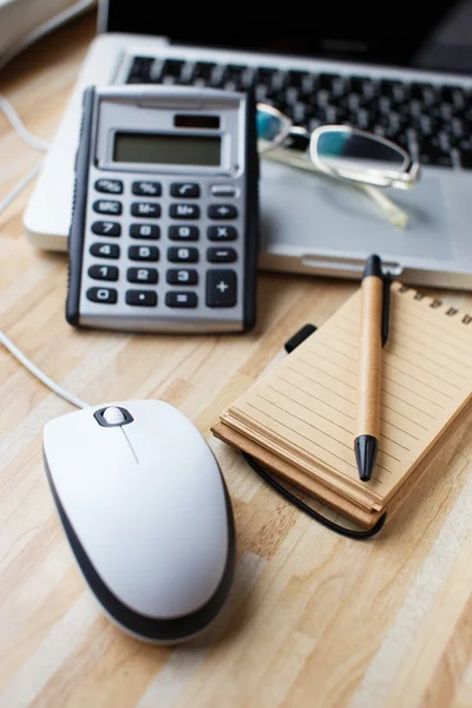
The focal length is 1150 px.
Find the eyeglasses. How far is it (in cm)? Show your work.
Pixel: (340, 157)
Edge pixels: (257, 124), (413, 185)
Span in pixels = √((413 - 257)² + (185 - 124)²) = 168 px
Real span ≈ 9.7 cm
Distance from the camera = focal length × real span / span in pixels = 1150 × 9.7 / 168 = 66.4 cm
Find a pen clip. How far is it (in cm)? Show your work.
Pixel: (386, 307)
Edge pixels: (384, 346), (387, 273)
Span in pixels = √((387 - 384)² + (346 - 273)²) = 73 px
Real span ≈ 3.7 cm
Distance from the camera = focal length × real span / span in pixels = 1150 × 3.7 / 73 = 58.3 cm
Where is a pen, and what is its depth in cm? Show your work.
Pixel: (371, 366)
Edge pixels: (364, 479), (375, 257)
Span in pixels = √((375 - 364)² + (479 - 257)²) = 222 px
Real span ≈ 10.8 cm
Distance from the camera = focal length × real span / span in pixels = 1150 × 10.8 / 222 = 55.9 cm
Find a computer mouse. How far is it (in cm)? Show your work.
Pixel: (143, 516)
Edge pixels: (98, 407), (192, 634)
Span in pixels = √((192 - 98)² + (634 - 407)²) = 246 px
Real span ≈ 10.1 cm
Distance from the camera = focal length × real span / span in pixels = 1150 × 10.1 / 246 = 47.2 cm
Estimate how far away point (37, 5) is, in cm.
75.3
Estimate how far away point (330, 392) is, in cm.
54.9
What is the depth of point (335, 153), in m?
0.664
